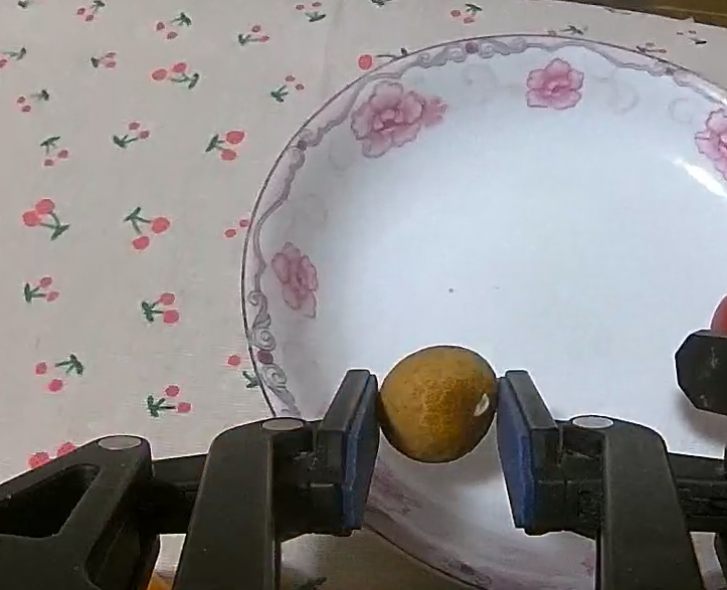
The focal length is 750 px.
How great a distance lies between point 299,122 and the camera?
0.861 feet

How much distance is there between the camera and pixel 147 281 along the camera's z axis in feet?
0.74

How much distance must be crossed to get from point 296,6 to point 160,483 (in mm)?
234

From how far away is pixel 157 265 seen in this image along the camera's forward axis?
0.23 m

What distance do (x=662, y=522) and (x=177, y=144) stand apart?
218 millimetres

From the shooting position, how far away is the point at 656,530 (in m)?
0.08

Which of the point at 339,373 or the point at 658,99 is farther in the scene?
the point at 658,99

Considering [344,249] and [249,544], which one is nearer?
[249,544]

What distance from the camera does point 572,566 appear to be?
0.16 metres

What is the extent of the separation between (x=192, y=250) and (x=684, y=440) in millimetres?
157

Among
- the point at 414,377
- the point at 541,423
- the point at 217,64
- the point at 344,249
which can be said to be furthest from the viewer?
the point at 217,64

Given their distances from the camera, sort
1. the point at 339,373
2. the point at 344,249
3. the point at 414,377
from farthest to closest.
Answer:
the point at 344,249 → the point at 339,373 → the point at 414,377

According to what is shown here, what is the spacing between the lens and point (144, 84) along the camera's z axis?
27.1cm

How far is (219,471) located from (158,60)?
22.0 centimetres

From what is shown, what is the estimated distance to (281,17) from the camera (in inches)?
11.33

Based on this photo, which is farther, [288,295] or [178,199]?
[178,199]

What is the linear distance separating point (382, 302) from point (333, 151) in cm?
4.7

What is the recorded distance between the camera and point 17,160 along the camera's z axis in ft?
0.82

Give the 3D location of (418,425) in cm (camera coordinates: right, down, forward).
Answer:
(1.1, 2.7, 15.2)

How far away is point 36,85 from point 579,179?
0.21 m

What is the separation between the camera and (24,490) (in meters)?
0.09

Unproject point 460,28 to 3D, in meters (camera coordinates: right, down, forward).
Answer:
(0.037, -0.105, 0.281)

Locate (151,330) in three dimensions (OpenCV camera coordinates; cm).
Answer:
(-6.3, 1.1, 21.8)
